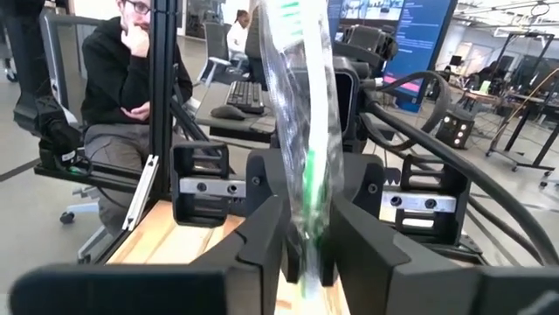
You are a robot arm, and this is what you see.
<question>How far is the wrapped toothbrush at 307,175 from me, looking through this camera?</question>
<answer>10cm.</answer>
